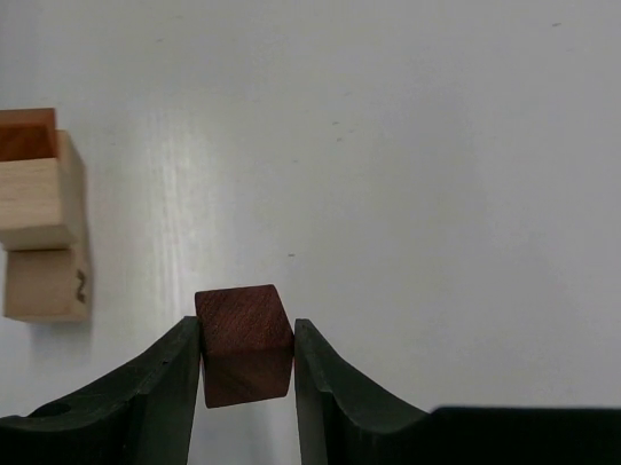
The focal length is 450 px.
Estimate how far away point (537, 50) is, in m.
0.338
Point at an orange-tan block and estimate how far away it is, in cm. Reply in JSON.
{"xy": [16, 134], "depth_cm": 19.8}
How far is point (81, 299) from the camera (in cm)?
22.2
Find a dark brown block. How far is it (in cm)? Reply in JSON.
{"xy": [245, 361], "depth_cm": 14.2}
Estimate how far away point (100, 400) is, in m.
0.080
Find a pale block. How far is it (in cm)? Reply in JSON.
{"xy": [28, 204], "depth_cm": 18.0}
